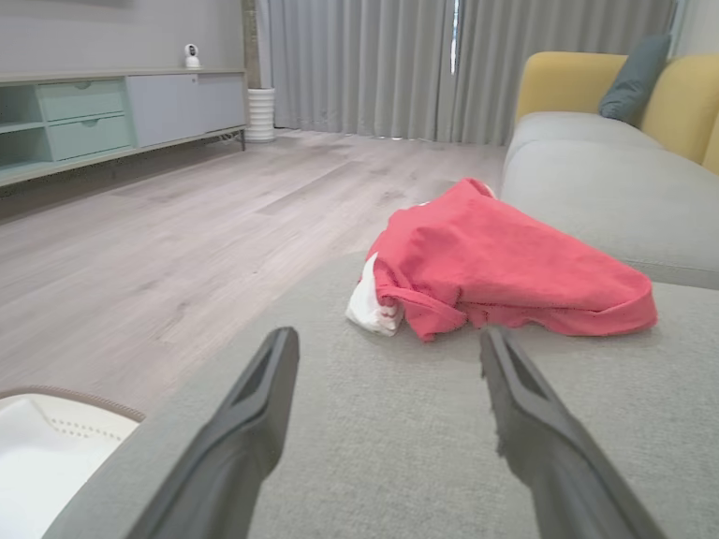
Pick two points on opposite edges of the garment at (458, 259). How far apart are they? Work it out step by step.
Real span ≈ 20.4 cm
Opposite edges: (371, 262), (606, 254)
Span in the image = √((606 − 371)² + (262 − 254)²) = 235 px
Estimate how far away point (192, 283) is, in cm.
129.6
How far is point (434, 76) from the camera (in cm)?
362.0
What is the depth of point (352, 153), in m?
3.151
